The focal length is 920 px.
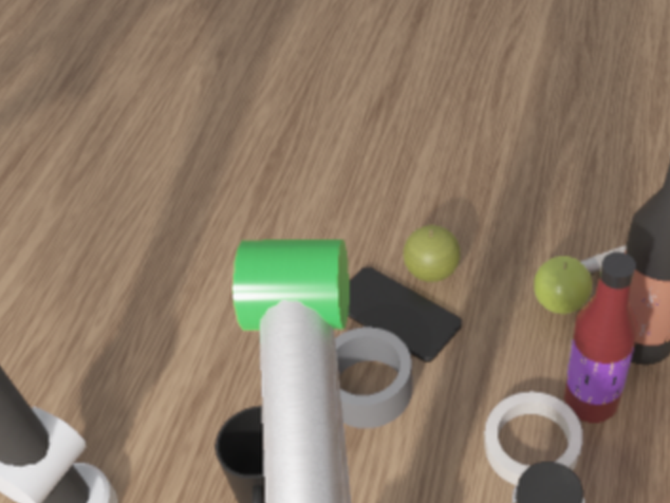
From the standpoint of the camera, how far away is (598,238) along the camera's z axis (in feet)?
3.656

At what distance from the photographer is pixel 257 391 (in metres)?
1.029

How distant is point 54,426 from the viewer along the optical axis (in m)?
0.856

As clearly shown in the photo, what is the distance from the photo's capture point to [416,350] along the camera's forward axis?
102.9 cm

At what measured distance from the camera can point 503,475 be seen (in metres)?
0.918

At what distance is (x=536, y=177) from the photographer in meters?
1.193

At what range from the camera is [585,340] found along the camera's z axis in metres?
0.855

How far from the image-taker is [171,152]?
129.7cm

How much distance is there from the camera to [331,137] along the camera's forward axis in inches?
50.54
